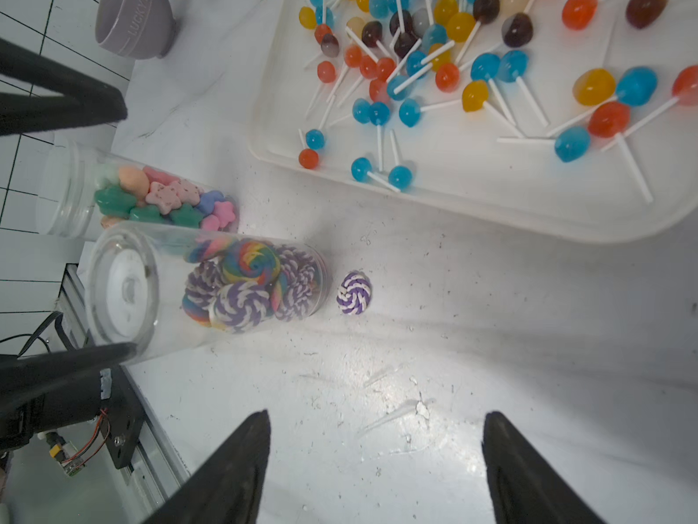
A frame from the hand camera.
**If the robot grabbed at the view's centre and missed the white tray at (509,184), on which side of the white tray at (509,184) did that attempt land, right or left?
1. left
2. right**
1

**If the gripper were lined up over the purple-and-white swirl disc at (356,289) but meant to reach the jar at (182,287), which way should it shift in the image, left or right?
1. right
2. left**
2

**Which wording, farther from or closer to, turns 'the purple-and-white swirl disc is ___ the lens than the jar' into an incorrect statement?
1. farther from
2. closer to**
2

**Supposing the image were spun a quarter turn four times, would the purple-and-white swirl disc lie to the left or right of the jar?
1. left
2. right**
2

